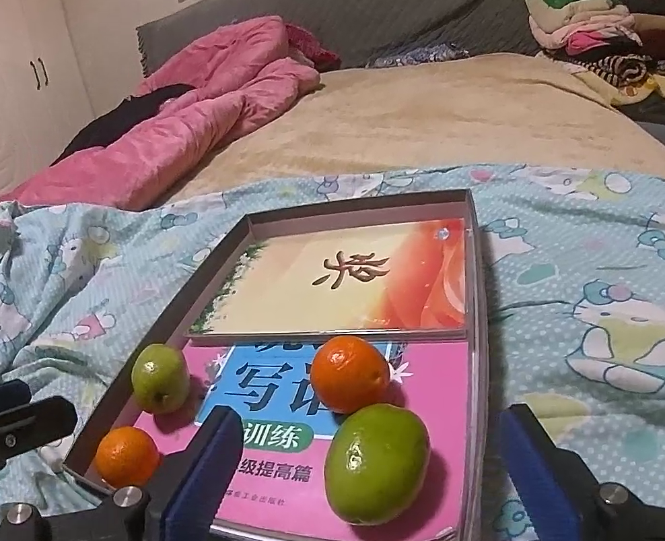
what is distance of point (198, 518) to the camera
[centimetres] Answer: 7.7 centimetres
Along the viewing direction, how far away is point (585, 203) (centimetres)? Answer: 32.3 centimetres
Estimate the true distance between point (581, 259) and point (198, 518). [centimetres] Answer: 29.4 centimetres
